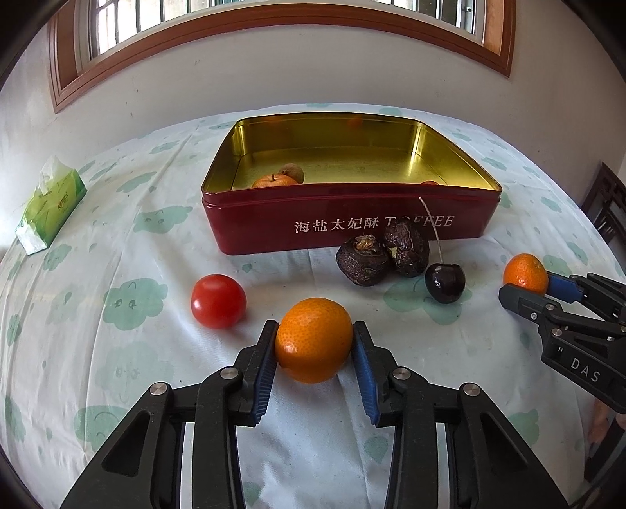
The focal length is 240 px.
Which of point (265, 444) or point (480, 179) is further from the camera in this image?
point (480, 179)

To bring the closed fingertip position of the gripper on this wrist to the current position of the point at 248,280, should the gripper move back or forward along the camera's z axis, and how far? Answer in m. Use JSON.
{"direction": "forward", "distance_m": 0.021}

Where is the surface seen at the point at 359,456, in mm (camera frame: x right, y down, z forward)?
(21, 89, 85)

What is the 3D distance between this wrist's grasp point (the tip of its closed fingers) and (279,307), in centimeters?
2.4

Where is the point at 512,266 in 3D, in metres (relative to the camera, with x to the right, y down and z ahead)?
(0.148, 0.002, 0.135)

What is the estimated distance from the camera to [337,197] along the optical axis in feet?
0.457

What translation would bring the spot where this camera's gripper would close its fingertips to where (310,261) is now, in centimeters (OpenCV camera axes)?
(-0.3, -3.7, 3.2)

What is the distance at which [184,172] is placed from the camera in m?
0.256

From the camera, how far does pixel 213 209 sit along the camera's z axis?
13.6cm

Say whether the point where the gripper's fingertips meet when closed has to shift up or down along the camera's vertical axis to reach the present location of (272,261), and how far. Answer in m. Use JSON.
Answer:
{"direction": "up", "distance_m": 0.037}

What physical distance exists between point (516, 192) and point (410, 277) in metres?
0.285

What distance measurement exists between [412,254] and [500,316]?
87 mm

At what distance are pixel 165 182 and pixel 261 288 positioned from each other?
0.211 m

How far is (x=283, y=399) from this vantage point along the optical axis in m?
0.104

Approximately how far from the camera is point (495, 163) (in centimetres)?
31.5

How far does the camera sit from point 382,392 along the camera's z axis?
6.8 cm

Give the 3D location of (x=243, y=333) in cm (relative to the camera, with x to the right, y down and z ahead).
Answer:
(-4.0, 3.8, 12.8)

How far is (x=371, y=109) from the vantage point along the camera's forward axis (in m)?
0.435

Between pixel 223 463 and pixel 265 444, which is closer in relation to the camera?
pixel 223 463

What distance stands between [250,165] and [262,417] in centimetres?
25.1

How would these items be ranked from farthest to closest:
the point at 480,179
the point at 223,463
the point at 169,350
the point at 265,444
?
the point at 480,179 → the point at 169,350 → the point at 265,444 → the point at 223,463

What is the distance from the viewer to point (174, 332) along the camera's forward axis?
0.410ft

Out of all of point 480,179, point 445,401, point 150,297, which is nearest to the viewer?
point 445,401

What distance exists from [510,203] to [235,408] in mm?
349

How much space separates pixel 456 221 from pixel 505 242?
0.076m

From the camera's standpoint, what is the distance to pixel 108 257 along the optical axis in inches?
6.45

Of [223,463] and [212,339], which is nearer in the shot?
[223,463]
